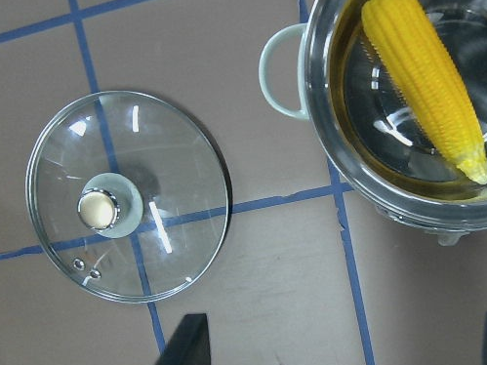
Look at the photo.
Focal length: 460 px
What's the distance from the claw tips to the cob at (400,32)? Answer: 0.275 meters
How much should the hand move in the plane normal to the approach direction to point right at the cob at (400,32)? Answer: 0.053 meters to the right; 0.137 meters up
